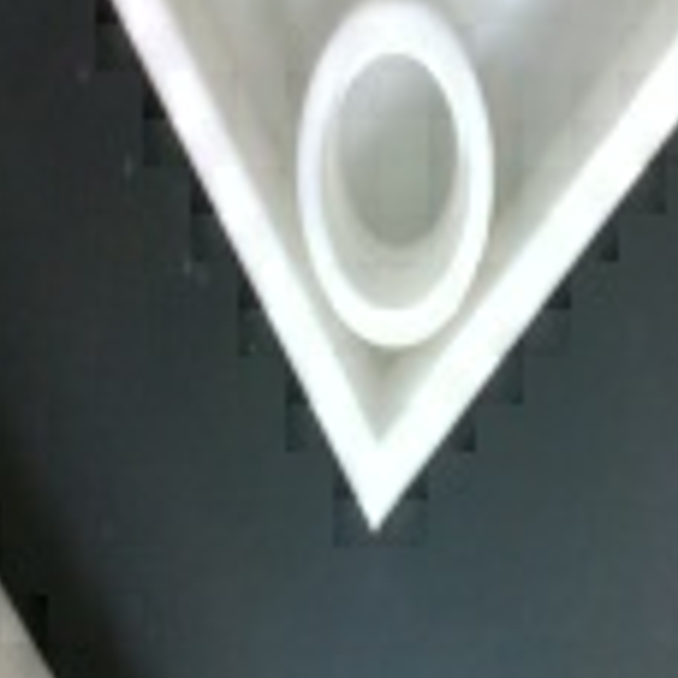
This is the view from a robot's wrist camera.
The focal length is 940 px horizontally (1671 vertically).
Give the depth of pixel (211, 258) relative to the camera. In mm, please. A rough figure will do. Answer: About 187 mm.
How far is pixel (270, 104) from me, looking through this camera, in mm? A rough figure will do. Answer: Estimated at 180 mm.
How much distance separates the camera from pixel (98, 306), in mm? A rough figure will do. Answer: Close to 189 mm.
